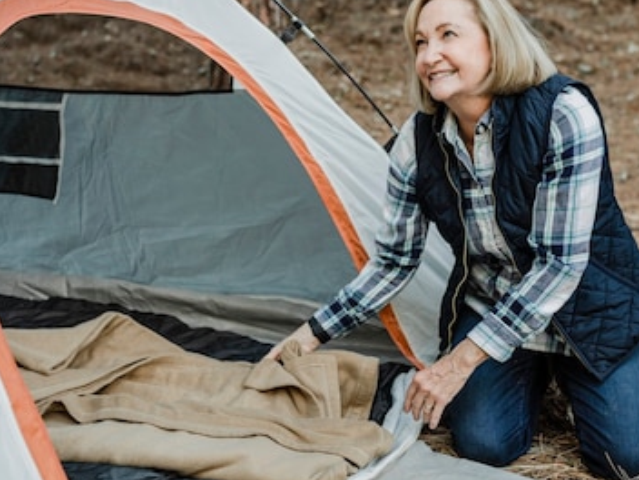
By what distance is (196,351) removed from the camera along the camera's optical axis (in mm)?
3058

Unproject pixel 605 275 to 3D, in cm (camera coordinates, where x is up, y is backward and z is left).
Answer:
(-8, -240, -63)

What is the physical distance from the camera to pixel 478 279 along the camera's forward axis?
2.55m

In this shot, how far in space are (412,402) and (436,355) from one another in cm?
52

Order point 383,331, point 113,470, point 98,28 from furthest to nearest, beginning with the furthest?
point 98,28 → point 383,331 → point 113,470

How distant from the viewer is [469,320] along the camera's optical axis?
2617 mm

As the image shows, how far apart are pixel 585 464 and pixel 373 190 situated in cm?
88

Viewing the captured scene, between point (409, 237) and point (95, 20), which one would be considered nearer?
point (409, 237)

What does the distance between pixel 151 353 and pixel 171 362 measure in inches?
3.3

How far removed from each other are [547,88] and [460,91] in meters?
0.19

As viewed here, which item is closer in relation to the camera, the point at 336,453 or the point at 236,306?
the point at 336,453

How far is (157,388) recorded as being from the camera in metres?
2.68

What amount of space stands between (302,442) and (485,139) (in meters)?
0.78

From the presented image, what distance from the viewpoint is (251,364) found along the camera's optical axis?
285 cm

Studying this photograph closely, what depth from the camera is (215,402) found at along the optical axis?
2590 mm

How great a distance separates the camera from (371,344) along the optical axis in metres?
3.08

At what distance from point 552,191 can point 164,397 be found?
3.52ft

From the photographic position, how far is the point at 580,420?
2.49 metres

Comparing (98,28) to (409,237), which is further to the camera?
(98,28)

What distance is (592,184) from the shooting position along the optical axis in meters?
2.27

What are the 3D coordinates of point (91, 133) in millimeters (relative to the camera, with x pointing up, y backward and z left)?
(372, -3676, 800)

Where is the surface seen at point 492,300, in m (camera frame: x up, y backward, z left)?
(-0.14, -2.56, -0.41)

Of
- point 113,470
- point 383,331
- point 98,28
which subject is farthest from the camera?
point 98,28
